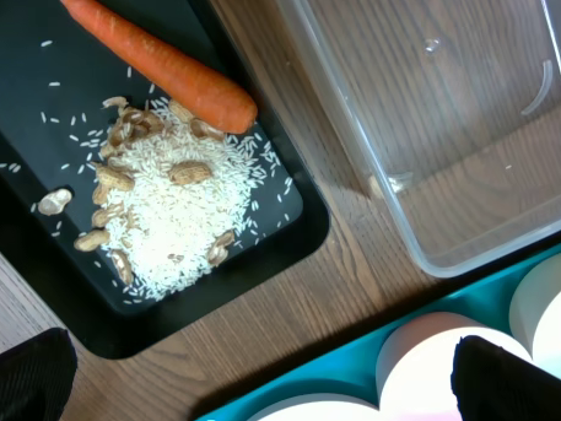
Taking depth into account, the surface at x=96, y=185 and the surface at x=431, y=212 are twenty-five centimetres apart.
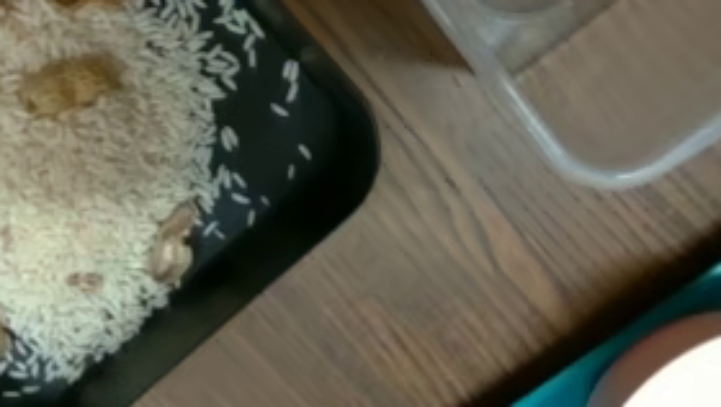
Taking depth into account, the surface at x=457, y=137 and the surface at x=86, y=88 are twelve centimetres apart.
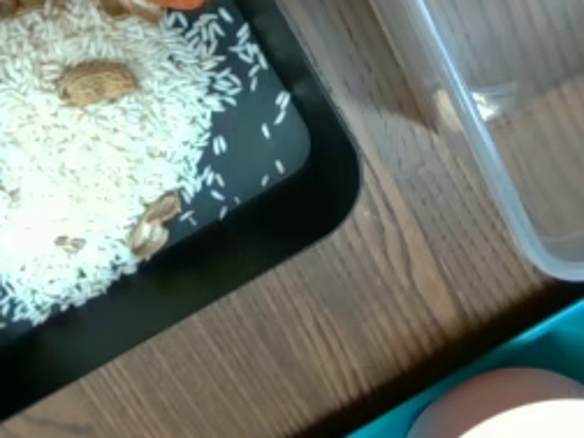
Taking depth into account, the surface at x=239, y=388 and the surface at x=566, y=128 are seventeen centimetres apart.
